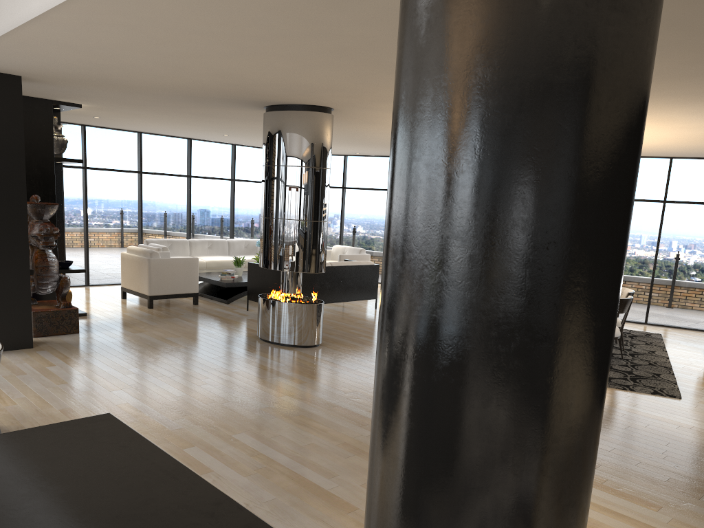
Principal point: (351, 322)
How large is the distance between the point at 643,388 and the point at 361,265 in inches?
187

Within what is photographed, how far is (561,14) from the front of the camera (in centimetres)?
185

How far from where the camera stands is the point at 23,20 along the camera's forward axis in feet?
13.0

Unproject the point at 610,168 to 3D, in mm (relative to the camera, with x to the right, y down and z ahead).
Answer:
(849, -503, 1990)

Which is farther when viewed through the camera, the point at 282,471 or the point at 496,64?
the point at 282,471

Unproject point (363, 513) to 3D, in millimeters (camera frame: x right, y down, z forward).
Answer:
(64, 1081, 3423)

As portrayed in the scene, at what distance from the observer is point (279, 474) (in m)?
3.85

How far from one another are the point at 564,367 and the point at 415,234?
688 millimetres

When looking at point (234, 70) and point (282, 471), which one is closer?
point (282, 471)

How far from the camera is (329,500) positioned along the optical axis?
11.7 ft

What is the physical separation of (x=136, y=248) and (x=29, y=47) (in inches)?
189

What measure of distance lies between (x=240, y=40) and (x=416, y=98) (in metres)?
2.52

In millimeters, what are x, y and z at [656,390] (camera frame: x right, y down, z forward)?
(3116, 702, 6203)

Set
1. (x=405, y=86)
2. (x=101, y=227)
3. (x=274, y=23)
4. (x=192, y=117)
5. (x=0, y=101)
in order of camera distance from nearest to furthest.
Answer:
(x=405, y=86), (x=274, y=23), (x=0, y=101), (x=192, y=117), (x=101, y=227)

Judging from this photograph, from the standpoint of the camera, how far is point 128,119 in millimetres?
9116

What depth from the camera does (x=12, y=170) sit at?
6.02 m

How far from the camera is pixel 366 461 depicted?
4.12m

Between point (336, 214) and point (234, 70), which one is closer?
point (234, 70)

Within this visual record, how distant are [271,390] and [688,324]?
7.71m

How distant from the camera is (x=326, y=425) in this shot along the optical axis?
4728 mm

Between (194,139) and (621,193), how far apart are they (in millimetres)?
10786

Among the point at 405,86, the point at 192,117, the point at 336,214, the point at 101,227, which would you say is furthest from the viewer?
the point at 336,214

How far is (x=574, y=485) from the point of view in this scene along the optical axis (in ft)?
7.29
